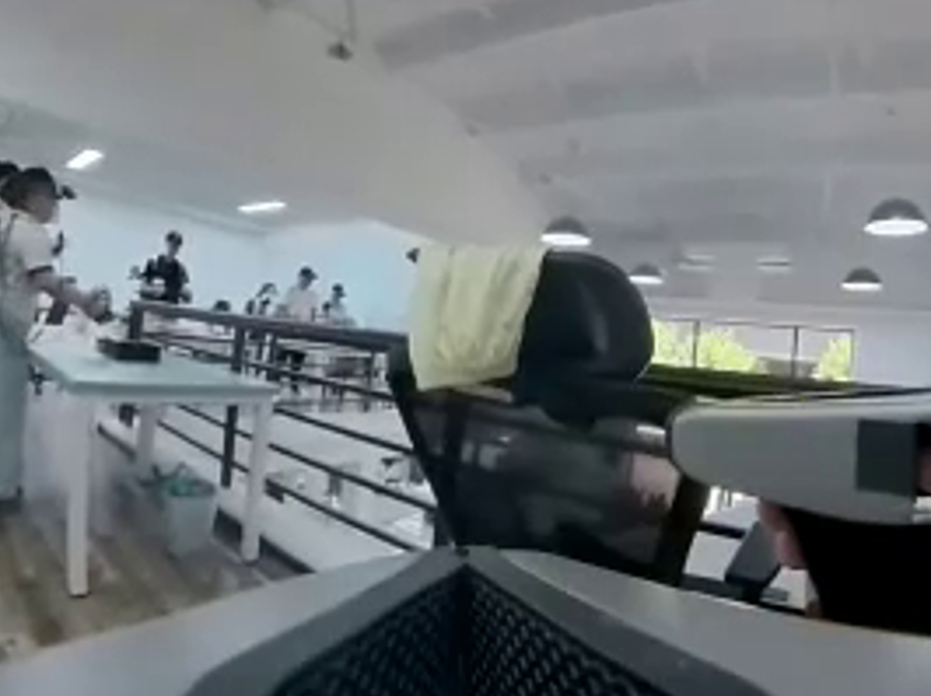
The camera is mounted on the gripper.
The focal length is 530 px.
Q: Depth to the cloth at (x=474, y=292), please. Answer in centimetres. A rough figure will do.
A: 54
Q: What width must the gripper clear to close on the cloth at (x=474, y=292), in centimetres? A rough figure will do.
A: 12
